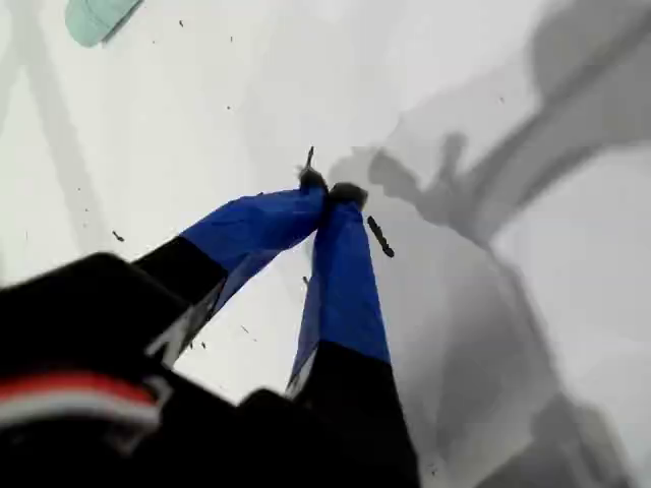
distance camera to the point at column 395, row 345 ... 194 mm
